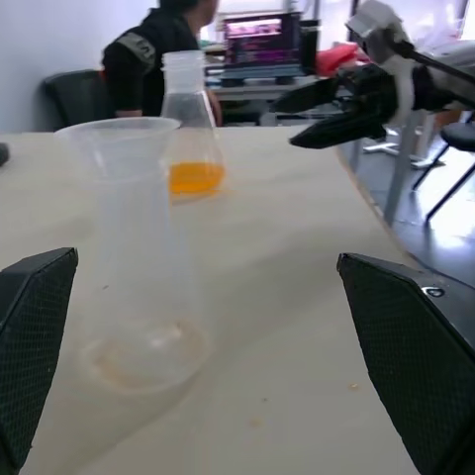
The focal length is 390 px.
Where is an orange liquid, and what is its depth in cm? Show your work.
Pixel: (187, 177)
Endpoints: (196, 162), (196, 192)
Span in the image = 192 - 162 = 30 px
Real span ≈ 3.8 cm
Distance from the camera = focal length * real span / span in the image = 390 * 3.8 / 30 = 49.4 cm
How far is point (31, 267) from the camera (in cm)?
8.1
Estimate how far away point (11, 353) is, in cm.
6.4
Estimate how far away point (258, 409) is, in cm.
21.6
